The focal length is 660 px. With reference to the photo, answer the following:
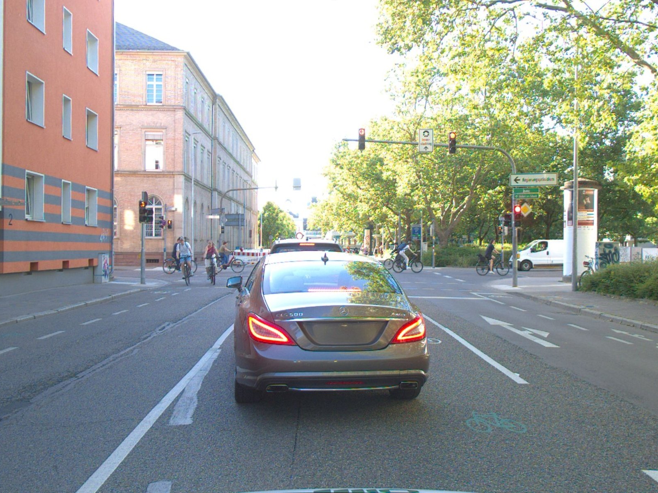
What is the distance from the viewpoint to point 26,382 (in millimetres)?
7760

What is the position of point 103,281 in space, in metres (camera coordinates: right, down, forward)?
(-8.73, 1.29, 25.72)

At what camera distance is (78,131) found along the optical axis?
918 inches

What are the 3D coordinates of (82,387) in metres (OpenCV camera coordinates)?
(-2.75, 1.49, 7.40)

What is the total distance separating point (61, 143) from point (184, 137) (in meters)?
22.8

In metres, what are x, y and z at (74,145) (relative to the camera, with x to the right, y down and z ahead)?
(-8.79, -3.34, 22.96)

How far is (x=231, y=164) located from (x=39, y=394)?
60.4 m

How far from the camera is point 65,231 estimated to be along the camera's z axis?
22.1 meters

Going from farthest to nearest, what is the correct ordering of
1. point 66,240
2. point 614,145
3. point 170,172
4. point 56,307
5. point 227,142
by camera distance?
point 227,142 → point 614,145 → point 170,172 → point 66,240 → point 56,307

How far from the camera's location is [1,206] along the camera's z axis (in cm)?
1759

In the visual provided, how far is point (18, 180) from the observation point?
61.3ft

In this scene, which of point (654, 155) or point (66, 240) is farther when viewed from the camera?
point (66, 240)

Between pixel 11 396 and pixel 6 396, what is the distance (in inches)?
3.1

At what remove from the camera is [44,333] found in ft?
38.9

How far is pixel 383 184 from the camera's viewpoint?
214ft

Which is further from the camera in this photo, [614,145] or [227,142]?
[227,142]

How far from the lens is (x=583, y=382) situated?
7.66 metres

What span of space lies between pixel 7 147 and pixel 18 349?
974cm

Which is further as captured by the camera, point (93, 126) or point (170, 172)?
point (170, 172)

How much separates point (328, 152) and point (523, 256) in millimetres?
33485

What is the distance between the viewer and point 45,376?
8078 mm

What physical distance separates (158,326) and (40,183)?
996 centimetres

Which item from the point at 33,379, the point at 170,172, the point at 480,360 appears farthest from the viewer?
the point at 170,172
